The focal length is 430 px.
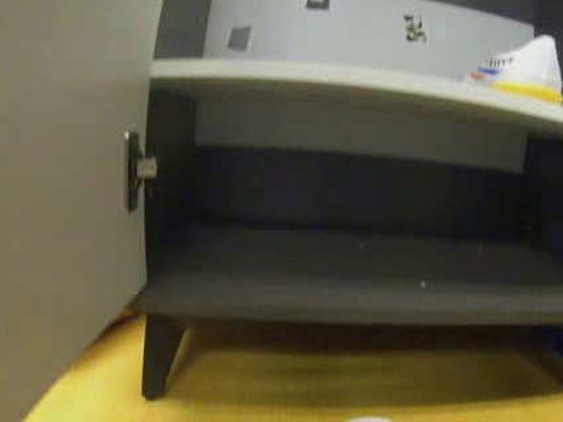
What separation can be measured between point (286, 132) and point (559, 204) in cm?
38.0

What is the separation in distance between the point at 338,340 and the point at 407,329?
0.103 meters

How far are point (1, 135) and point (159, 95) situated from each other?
0.216m

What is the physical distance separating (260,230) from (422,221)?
233 millimetres

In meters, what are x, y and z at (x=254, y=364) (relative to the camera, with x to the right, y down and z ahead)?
(-0.031, 0.184, 0.426)

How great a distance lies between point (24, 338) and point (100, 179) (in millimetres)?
116

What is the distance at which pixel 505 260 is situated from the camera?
46.2 centimetres

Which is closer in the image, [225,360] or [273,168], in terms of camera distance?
[225,360]

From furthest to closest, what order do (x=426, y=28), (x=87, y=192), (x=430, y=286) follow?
(x=426, y=28), (x=430, y=286), (x=87, y=192)

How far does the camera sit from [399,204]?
57.9 centimetres

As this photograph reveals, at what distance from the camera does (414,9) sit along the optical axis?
55.7cm

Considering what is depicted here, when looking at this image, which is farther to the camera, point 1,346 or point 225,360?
point 225,360

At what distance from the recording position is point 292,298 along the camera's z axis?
325 mm

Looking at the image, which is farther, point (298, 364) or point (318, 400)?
point (298, 364)

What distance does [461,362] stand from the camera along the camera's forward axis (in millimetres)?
430

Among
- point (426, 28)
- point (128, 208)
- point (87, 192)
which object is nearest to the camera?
point (87, 192)

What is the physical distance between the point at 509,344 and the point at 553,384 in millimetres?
105

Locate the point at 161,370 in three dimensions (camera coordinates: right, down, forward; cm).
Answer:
(-11.1, 15.8, 34.5)

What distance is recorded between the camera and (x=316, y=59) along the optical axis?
1.896 ft

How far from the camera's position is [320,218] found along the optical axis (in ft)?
1.905

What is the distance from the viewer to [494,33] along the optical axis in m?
0.561

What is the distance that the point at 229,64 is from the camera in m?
0.299

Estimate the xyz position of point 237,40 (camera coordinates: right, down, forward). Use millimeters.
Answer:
(-68, -281, 570)
